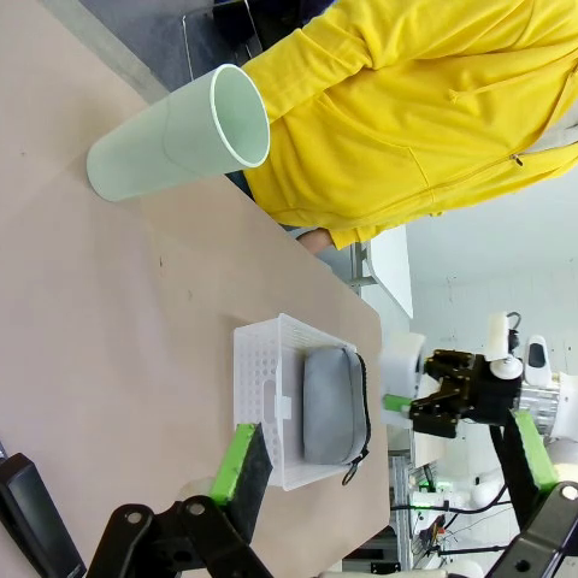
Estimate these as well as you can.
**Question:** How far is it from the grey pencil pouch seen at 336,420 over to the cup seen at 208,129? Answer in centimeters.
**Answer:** 47.5 centimeters

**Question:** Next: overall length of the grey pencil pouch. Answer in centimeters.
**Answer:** 18.5 centimeters

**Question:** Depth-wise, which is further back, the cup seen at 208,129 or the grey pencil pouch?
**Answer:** The grey pencil pouch

